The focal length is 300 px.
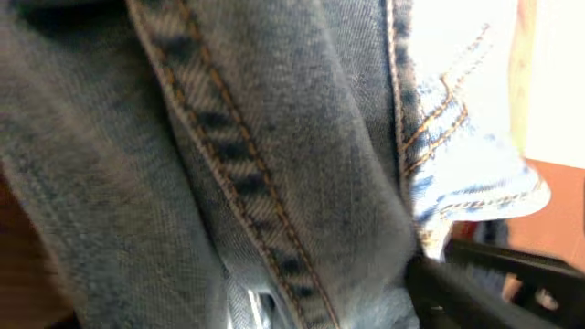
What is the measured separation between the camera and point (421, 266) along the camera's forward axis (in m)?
0.09

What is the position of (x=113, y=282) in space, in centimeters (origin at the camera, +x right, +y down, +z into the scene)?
(-3.8, 2.5, 6.2)

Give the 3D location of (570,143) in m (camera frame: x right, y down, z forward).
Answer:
(0.629, -0.049, 0.669)

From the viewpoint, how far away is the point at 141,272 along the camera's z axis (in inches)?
2.55

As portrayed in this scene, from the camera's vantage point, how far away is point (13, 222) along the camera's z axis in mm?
66

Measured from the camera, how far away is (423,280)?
8.6cm

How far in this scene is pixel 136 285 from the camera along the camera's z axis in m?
0.06

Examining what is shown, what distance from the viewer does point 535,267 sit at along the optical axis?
16.1 centimetres

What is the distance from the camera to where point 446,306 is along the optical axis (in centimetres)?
7.4

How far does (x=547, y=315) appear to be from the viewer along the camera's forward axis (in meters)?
0.16

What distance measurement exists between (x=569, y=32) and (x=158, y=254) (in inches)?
24.56

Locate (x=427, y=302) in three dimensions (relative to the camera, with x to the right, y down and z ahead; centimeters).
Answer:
(3.8, 4.0, 8.4)

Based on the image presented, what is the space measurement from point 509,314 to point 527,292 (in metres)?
0.15

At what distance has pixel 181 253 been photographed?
0.230 feet

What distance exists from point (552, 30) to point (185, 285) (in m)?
0.61
